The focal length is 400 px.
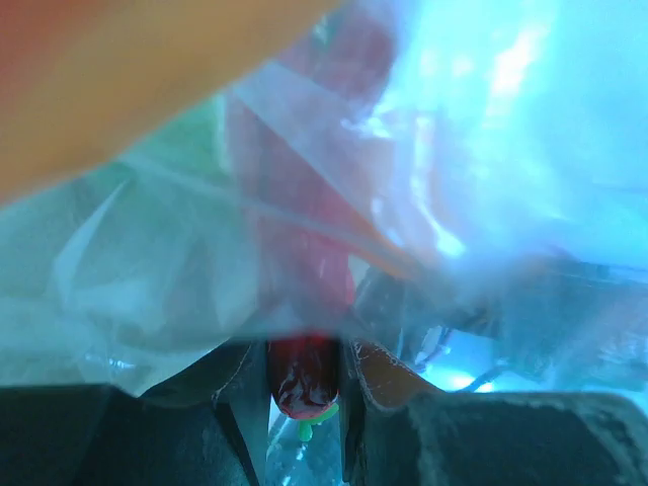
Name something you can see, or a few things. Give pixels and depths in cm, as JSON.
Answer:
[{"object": "red chili", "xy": [304, 390], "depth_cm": 11.9}]

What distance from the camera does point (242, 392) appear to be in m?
0.079

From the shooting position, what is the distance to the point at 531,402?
0.107 feet

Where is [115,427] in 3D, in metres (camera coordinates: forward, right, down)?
(0.038, -0.021, 0.018)

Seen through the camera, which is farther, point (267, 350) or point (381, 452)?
point (267, 350)

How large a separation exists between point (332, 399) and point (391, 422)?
0.283ft

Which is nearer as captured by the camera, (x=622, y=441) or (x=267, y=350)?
(x=622, y=441)

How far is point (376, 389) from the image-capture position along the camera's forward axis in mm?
73

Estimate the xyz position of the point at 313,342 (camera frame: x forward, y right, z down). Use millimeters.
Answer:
(120, -5, 29)

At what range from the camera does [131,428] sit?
0.135ft

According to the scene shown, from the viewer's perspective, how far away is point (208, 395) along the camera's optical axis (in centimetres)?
6.9

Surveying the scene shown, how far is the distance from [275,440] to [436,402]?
0.194 m

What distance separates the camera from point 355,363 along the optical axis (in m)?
0.090

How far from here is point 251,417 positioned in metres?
0.090

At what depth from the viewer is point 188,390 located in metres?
0.072
